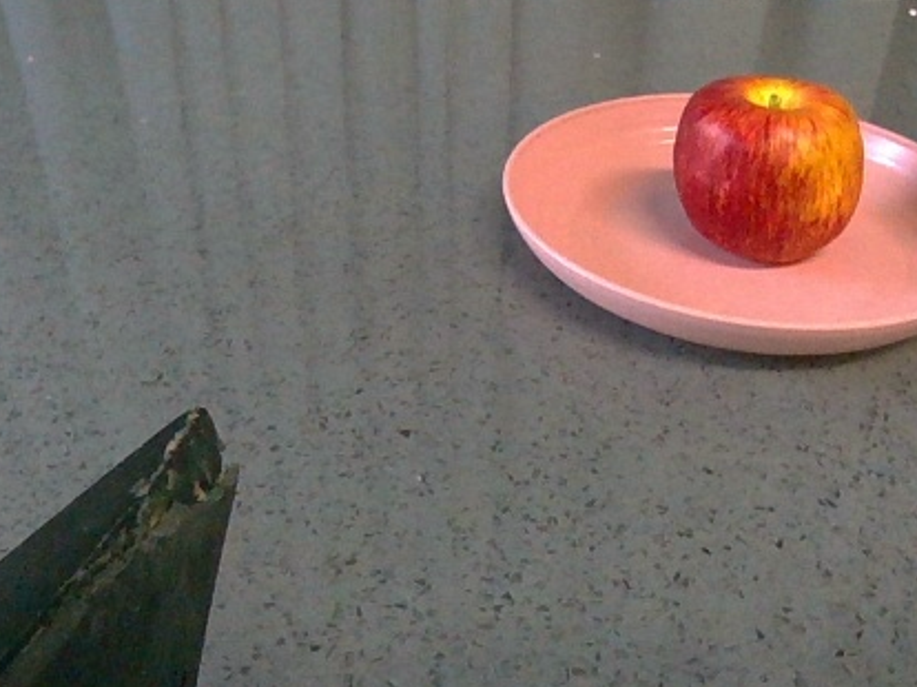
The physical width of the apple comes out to 6.7 cm.
